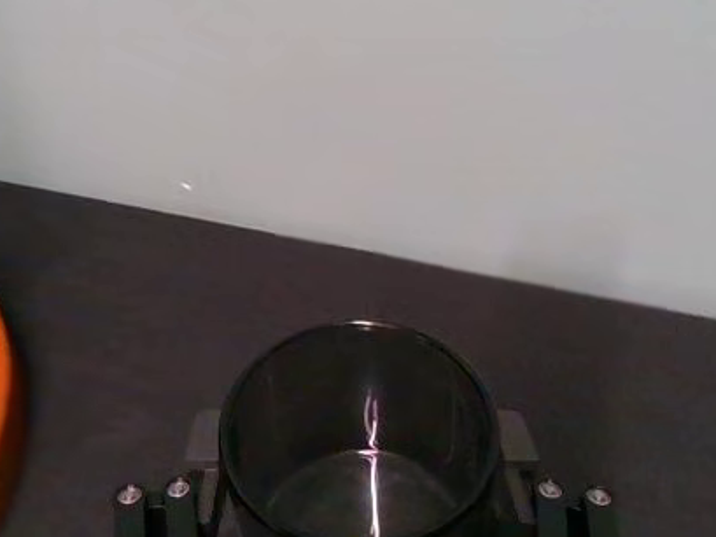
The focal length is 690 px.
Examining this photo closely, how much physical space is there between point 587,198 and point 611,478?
0.12 metres

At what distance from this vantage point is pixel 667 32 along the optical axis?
260mm

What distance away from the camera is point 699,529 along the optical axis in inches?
9.29

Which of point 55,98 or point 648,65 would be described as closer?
point 648,65

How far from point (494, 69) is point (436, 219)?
3.39 inches

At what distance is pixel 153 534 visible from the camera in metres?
0.15

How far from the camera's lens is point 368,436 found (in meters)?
0.21

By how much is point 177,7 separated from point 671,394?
282 millimetres

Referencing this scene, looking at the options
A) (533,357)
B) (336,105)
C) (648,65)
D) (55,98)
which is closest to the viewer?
(648,65)

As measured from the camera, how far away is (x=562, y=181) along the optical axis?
0.31m

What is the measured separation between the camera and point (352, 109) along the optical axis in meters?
0.33

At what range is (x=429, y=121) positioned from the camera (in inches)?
12.52

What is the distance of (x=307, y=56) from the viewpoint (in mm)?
320

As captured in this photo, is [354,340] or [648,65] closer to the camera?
[354,340]

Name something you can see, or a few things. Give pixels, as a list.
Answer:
- smoky dark glass [356, 445]

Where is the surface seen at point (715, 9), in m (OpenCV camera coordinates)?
(0.131, -0.095, 0.250)

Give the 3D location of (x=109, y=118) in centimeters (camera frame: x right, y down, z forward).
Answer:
(-14.4, -8.7, 38.9)

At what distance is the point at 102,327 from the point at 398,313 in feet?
0.46
